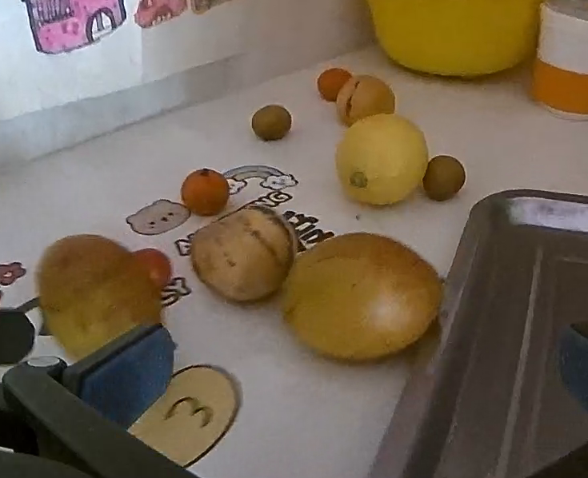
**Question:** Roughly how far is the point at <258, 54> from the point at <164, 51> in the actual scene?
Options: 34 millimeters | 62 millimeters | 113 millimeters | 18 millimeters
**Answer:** 113 millimeters

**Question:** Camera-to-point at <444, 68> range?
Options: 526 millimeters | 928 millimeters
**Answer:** 526 millimeters

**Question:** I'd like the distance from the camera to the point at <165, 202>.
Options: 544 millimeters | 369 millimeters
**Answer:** 369 millimeters

